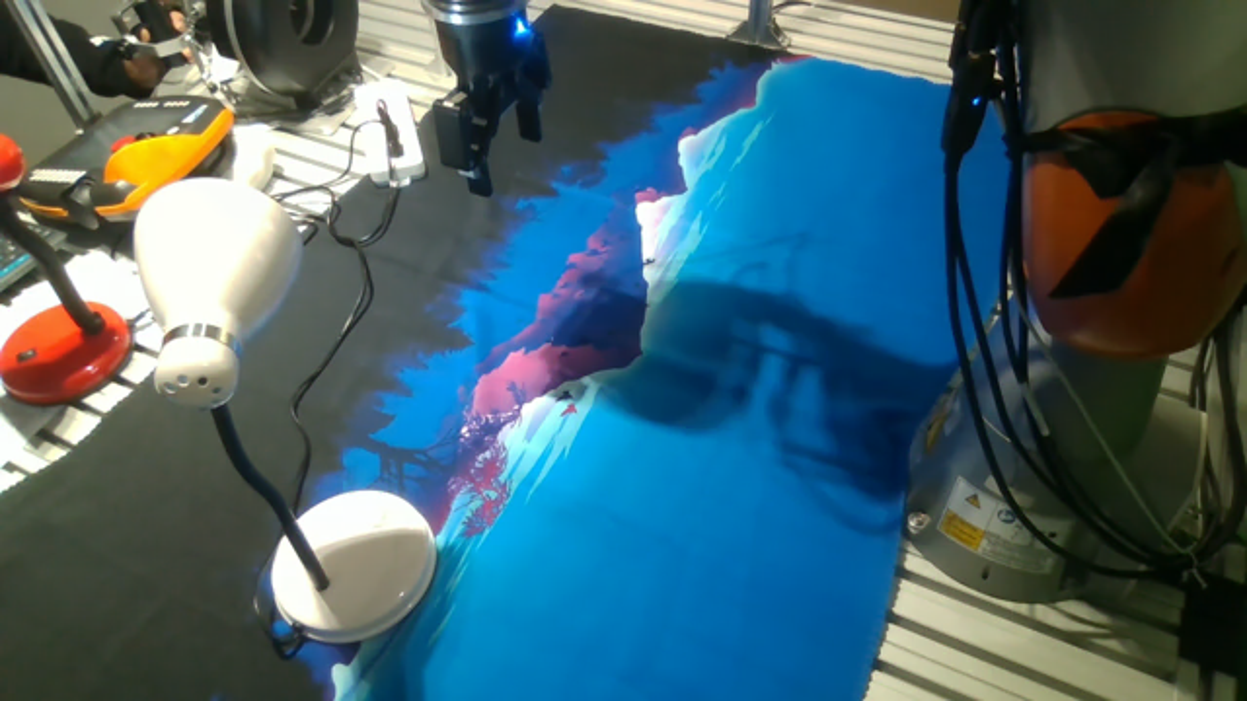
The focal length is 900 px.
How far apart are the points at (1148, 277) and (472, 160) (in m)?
0.506
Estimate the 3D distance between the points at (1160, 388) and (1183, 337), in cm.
3.9
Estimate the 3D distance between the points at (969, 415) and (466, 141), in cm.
45.9
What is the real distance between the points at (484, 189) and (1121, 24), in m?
0.511
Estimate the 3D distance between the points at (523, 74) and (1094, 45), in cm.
45.9
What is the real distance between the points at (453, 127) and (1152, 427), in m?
0.575
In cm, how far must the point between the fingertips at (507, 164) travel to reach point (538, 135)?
4.5
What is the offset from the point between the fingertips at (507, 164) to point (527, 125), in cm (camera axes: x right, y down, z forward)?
1.7, -4.0, 1.5
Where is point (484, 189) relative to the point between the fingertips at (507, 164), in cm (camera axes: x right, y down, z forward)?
-1.6, 3.0, -3.6
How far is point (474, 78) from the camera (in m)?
0.723
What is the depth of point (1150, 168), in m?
0.458
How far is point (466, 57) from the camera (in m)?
0.710
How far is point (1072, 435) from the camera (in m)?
0.647
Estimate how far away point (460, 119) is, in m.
0.719
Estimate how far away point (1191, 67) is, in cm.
43.8
